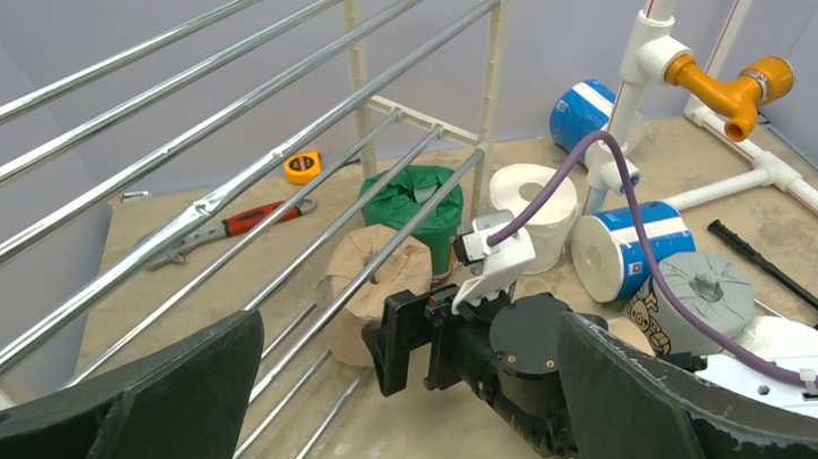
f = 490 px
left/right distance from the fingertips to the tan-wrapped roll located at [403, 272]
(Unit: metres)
Left 0.021 m
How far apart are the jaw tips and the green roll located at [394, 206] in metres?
0.386 m
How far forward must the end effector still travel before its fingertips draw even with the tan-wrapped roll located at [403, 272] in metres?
0.221 m
